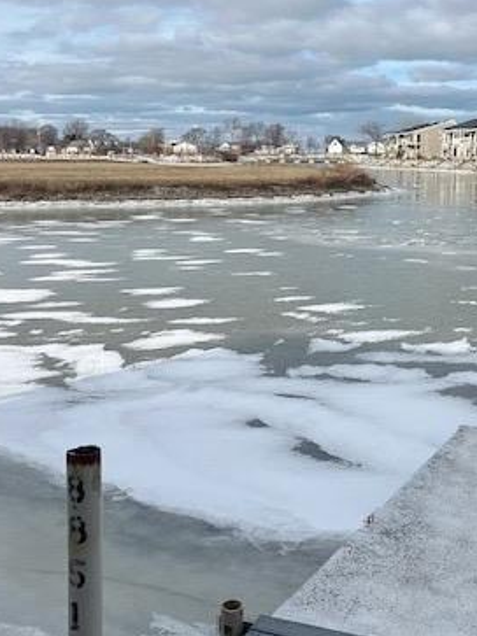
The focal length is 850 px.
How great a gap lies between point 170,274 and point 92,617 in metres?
12.6

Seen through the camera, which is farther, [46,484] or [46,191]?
[46,191]

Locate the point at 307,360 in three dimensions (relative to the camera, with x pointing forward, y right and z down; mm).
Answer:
(8772, 715, 431)

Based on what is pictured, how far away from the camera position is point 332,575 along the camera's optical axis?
3.80 meters

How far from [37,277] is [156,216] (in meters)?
14.4

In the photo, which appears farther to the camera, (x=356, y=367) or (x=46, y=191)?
(x=46, y=191)

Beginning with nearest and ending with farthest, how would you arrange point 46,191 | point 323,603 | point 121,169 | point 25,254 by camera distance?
point 323,603, point 25,254, point 46,191, point 121,169

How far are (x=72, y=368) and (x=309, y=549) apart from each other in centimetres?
436

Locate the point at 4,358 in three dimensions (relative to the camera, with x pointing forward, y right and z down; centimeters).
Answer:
(894, -240, 41)

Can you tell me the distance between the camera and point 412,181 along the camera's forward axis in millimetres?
60759

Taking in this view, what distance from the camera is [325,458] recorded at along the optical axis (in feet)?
19.8

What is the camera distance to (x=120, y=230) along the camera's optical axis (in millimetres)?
23368

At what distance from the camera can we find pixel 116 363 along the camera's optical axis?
867 centimetres

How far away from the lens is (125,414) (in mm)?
7007

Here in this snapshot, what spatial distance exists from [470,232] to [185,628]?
20.1m

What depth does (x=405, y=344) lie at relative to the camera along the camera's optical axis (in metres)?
9.47

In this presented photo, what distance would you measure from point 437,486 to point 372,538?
908mm

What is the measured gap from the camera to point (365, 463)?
19.5ft

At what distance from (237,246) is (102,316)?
333 inches

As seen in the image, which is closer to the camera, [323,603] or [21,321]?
[323,603]

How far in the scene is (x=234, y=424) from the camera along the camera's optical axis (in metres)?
6.74

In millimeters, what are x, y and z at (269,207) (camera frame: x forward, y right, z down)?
(33774, 1225, -4410)

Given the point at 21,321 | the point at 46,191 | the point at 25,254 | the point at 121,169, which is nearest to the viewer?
the point at 21,321
